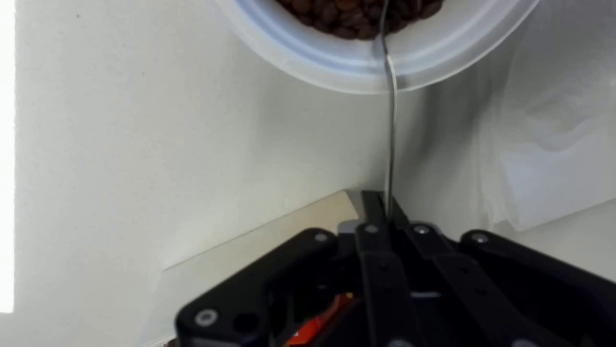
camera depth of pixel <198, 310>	8.7 cm
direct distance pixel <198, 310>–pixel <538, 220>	26.7 cm
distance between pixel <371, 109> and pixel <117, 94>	14.0 cm
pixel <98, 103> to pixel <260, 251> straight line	11.9 cm
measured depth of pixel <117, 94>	18.7 cm
